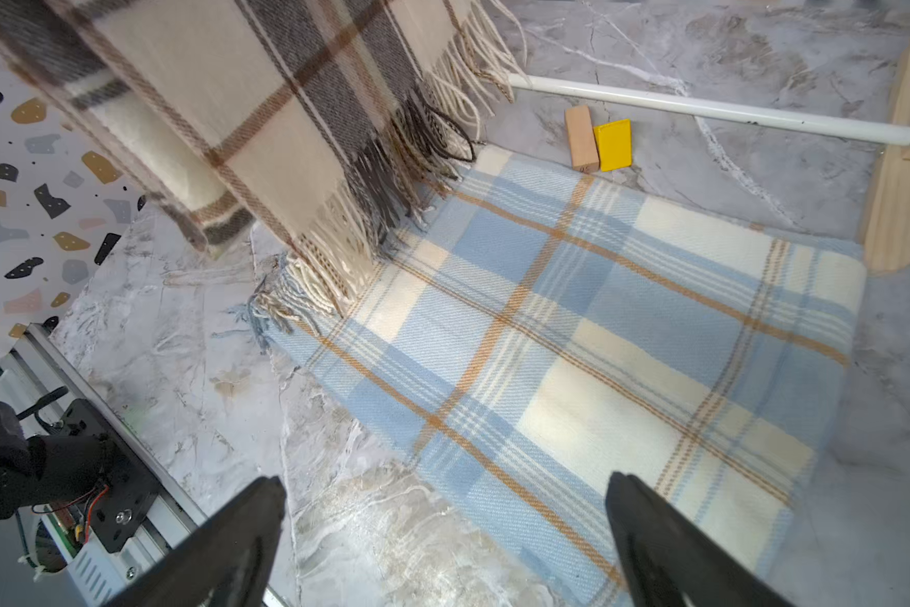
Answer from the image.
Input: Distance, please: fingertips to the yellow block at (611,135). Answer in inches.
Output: 14.0
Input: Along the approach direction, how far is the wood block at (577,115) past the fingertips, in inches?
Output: 13.8
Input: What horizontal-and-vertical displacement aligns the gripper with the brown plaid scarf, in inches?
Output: left by 5.0, then up by 3.6
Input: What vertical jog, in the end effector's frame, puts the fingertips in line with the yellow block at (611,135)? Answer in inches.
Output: up by 2.6
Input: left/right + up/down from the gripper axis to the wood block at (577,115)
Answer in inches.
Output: right by 5.3, then up by 3.3
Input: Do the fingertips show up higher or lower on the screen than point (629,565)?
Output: higher
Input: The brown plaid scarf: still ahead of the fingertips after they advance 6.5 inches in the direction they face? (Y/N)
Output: Y
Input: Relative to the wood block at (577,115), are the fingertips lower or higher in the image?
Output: lower
